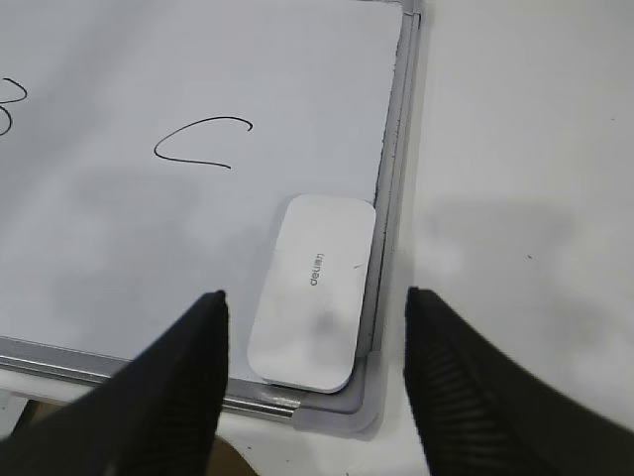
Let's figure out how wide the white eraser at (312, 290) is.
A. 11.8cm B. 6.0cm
B. 6.0cm
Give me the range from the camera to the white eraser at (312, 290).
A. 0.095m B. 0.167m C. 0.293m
C. 0.293m
